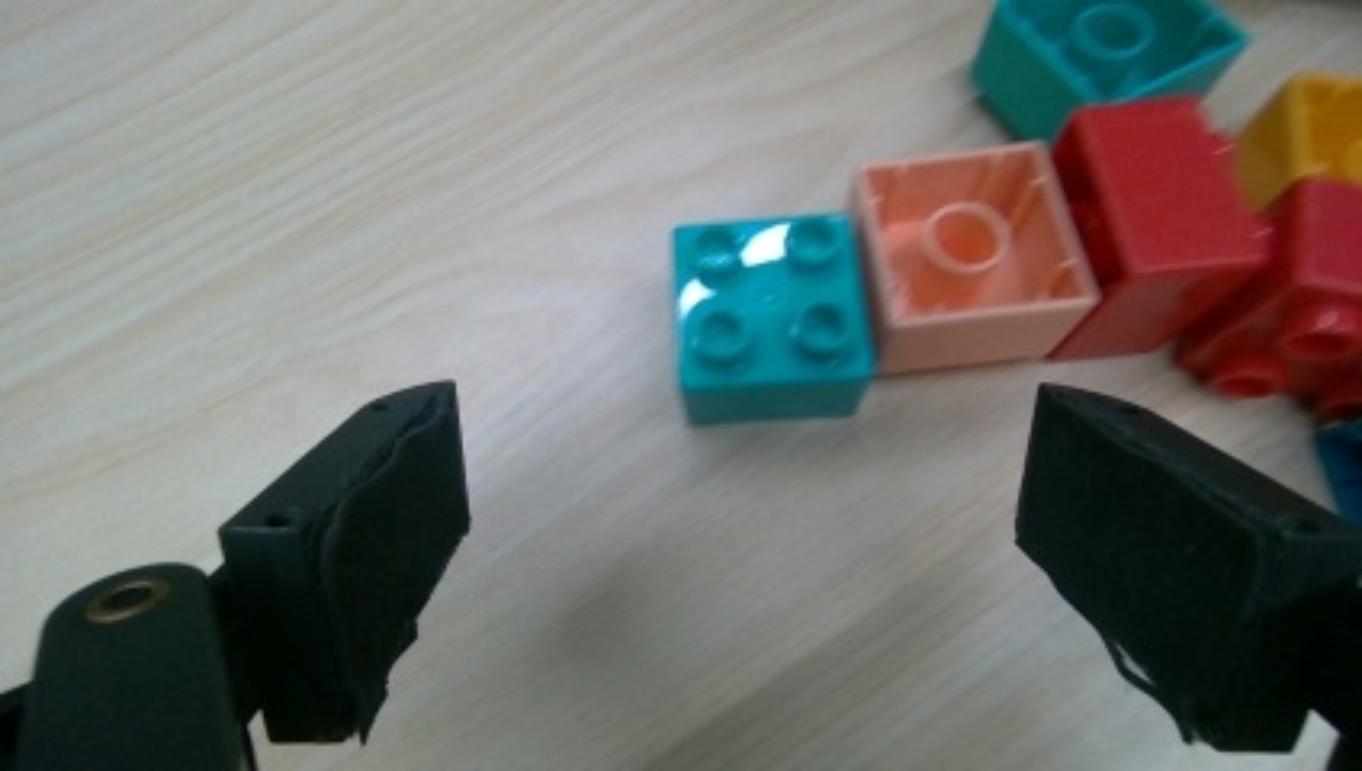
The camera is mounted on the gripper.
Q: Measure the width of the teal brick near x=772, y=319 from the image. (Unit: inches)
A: 1.2 in
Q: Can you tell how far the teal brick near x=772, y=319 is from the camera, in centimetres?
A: Roughly 11.7 cm from the viewpoint.
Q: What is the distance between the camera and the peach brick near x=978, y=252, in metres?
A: 0.118 m.
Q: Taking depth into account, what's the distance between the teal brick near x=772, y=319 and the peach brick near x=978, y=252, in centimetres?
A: Roughly 3.7 cm.
